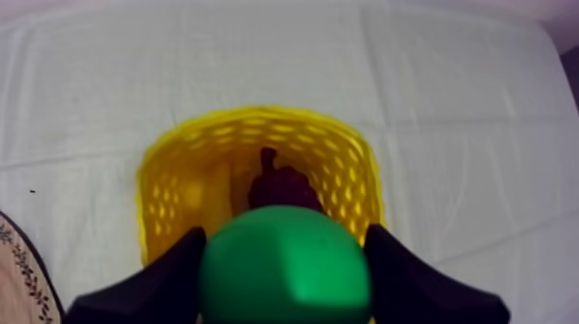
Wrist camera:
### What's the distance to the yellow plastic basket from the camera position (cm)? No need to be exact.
~31 centimetres

